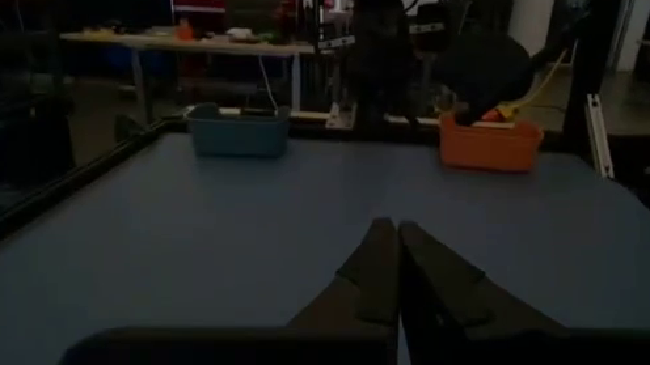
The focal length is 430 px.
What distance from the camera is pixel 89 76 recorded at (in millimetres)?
4007

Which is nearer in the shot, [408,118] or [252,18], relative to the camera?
[408,118]

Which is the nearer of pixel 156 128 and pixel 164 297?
pixel 164 297

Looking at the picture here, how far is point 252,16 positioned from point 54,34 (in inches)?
61.67

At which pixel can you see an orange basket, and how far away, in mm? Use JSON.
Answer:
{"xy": [489, 143], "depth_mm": 603}

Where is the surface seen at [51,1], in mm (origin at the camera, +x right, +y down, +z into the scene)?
(-2039, -1357, 3310)

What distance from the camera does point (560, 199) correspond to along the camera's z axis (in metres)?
0.541

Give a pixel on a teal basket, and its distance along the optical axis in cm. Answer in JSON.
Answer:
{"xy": [237, 130], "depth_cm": 63.5}

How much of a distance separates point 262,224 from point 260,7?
2972mm

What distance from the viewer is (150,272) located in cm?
39.8

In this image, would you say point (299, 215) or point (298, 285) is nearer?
point (298, 285)

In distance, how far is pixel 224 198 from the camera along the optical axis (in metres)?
0.539

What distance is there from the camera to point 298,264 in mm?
407

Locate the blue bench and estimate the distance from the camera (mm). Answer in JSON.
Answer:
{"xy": [205, 232], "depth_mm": 464}

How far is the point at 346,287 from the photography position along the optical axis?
0.071 m

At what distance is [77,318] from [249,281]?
0.130 m

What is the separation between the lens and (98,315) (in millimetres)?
346

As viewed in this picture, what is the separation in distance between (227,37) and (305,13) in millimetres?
560

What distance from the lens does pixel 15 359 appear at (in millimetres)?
308

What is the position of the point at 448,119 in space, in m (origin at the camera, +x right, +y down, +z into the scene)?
(0.207, -0.105, 0.691)
